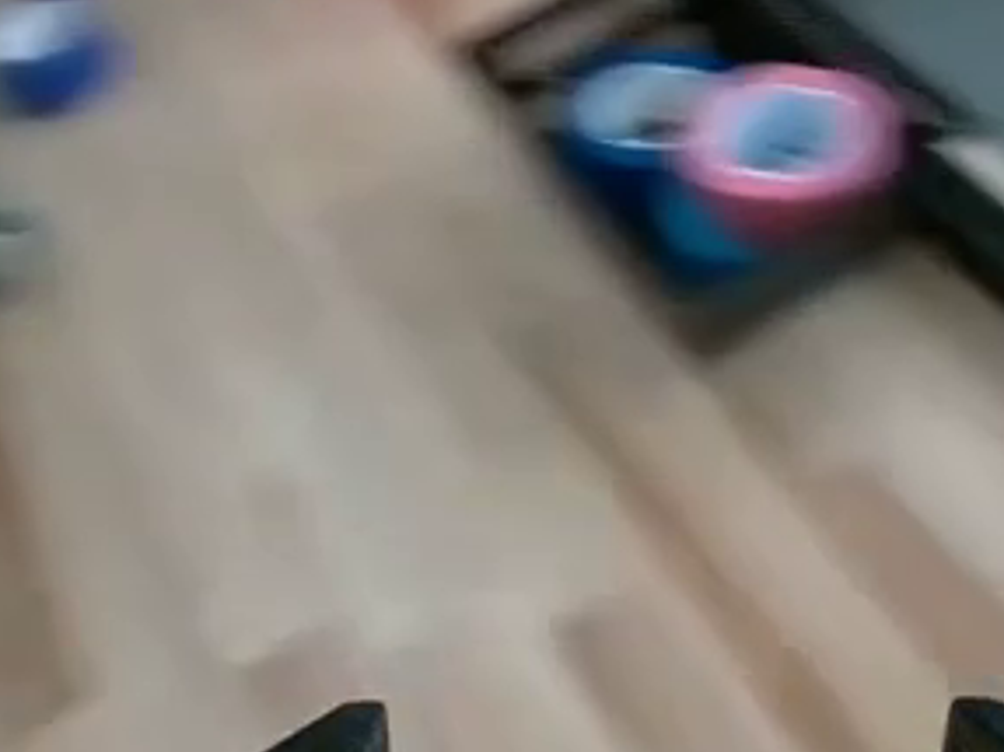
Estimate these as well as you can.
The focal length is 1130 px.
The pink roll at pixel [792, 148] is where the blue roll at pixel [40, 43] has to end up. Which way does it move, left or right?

right

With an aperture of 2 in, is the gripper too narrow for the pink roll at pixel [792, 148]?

yes

